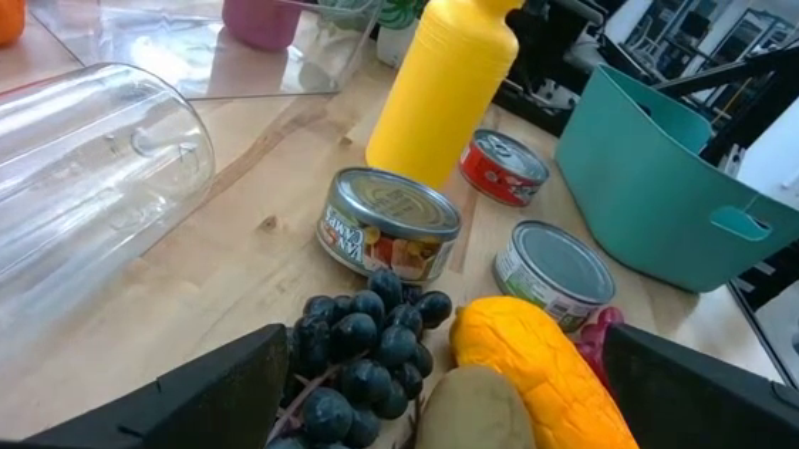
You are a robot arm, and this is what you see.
the brown kiwi side relative to gripper (left/right)	Right.
fingers-to-orange mango-shaped fruit vertical offset, tool frame	Down by 0.07 m.
the orange mango-shaped fruit left/right from fingers	Right by 0.06 m.
fingers to the orange mango-shaped fruit forward along the tool axis	0.08 m.
forward TCP travel left to the brown kiwi	0.04 m.
wrist cam up-down from the gripper axis to the brown kiwi	Down by 0.07 m.
